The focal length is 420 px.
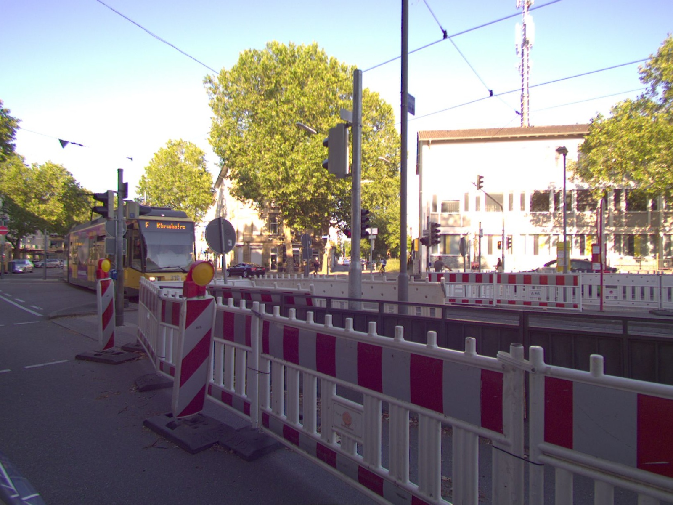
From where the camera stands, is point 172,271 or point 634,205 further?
point 634,205

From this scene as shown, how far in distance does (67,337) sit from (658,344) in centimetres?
1089

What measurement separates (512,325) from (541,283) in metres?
2.02

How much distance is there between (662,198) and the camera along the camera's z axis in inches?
1379

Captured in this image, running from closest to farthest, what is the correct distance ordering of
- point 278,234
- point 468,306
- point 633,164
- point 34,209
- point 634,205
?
point 468,306 → point 633,164 → point 634,205 → point 278,234 → point 34,209

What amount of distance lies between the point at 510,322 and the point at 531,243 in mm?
28873

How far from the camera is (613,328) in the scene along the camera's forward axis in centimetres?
959

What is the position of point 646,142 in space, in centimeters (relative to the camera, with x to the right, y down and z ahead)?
(2063, -711, 2832)

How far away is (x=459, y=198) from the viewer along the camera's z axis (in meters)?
37.8

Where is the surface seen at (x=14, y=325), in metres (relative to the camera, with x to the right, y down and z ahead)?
(-7.25, 1.60, 9.33)

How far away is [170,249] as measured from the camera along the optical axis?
1639 cm

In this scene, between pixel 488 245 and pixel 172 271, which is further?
pixel 488 245

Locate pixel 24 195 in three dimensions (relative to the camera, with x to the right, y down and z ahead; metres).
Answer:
(-48.23, -8.60, 64.00)

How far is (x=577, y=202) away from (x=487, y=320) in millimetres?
30793

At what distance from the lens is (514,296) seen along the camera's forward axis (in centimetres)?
1330

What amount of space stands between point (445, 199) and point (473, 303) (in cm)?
3564

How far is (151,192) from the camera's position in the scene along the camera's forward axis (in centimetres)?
5883

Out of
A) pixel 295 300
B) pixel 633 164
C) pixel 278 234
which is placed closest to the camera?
pixel 295 300

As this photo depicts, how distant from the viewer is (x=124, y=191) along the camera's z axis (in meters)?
9.02

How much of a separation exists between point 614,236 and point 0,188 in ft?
252

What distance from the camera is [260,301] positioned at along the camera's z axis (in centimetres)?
560

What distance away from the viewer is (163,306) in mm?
4815

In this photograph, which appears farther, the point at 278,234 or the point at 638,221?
the point at 278,234
